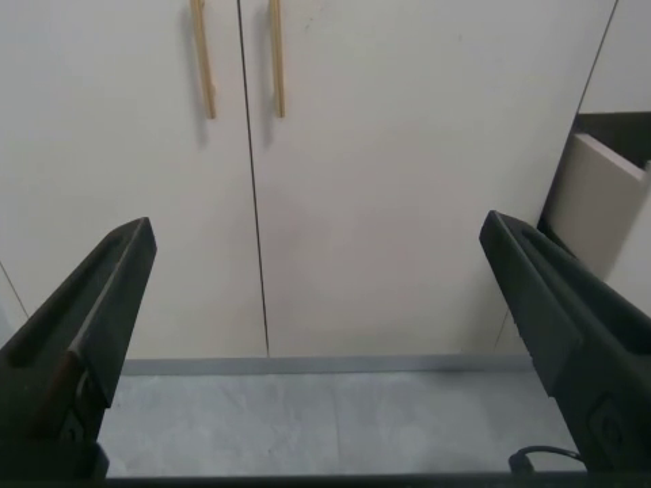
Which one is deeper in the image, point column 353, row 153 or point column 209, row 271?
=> point column 209, row 271
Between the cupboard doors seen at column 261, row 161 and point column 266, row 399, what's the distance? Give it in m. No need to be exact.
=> 0.45m
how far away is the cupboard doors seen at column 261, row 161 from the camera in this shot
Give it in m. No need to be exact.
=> 0.53m
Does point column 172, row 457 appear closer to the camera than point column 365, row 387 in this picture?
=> yep
